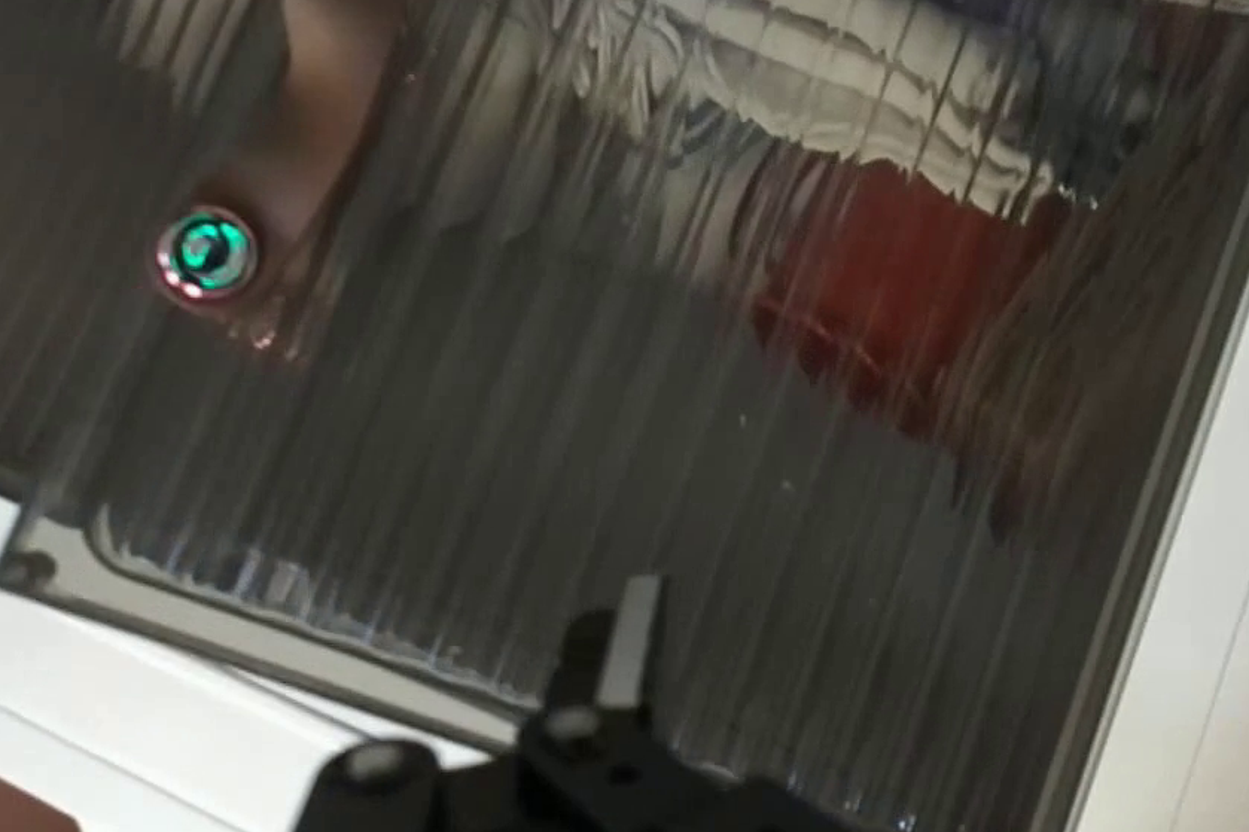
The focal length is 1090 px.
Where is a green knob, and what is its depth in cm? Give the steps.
Location: (212, 243)
Edges: (173, 290), (240, 223)
Size in the image = sqrt((240 - 173)^2 + (290 - 223)^2) = 95 px
True size ≈ 2.5 cm
Distance from the camera = focal length * true size / size in the image = 1090 * 2.5 / 95 = 28.7 cm
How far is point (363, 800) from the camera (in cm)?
10.2
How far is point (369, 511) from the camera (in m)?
0.267
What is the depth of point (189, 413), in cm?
27.1
